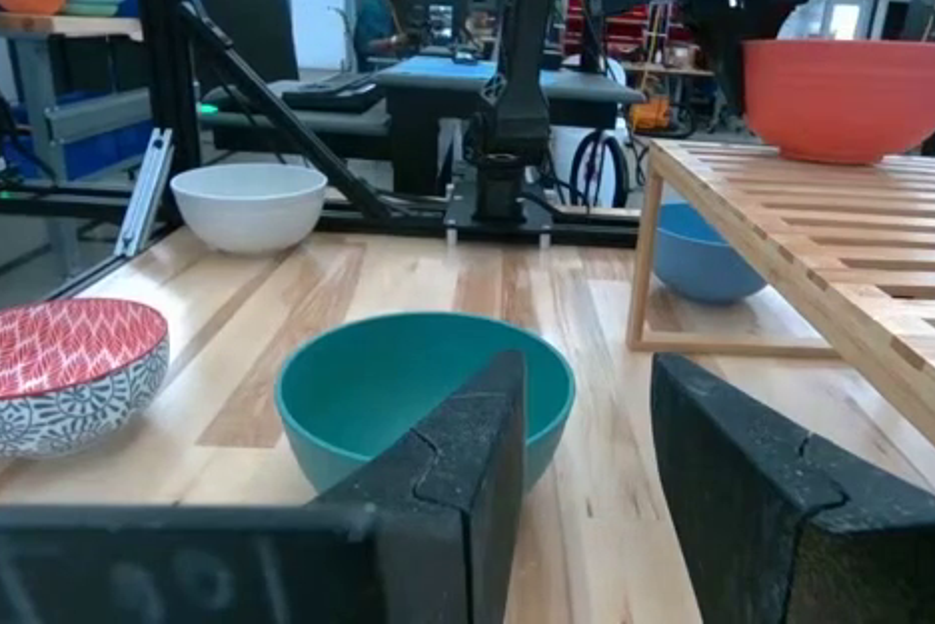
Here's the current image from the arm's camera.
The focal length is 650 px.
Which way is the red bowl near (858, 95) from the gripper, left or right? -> Going by the photo, right.
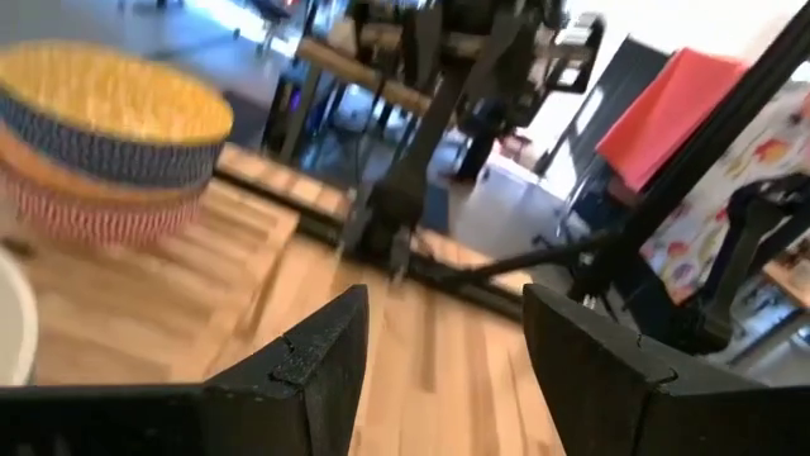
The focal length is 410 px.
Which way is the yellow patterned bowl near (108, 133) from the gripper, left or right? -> Going by the photo, left.
